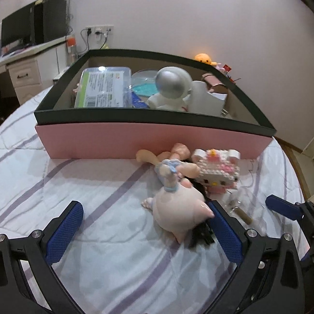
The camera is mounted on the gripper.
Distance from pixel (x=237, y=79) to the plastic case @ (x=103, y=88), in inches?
Estimated: 59.5 inches.
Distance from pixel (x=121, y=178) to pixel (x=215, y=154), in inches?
Estimated: 3.3 inches.
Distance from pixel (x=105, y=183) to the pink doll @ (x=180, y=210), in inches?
Estimated: 2.8 inches.
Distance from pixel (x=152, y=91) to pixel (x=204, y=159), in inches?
Estimated: 6.1 inches.
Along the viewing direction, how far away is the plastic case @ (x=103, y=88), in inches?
5.4 inches from the camera.
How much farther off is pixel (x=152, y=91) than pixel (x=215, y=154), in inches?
I'd say 4.3 inches.
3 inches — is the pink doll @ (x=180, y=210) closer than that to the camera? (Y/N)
N
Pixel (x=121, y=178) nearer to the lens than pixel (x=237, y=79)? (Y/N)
Y
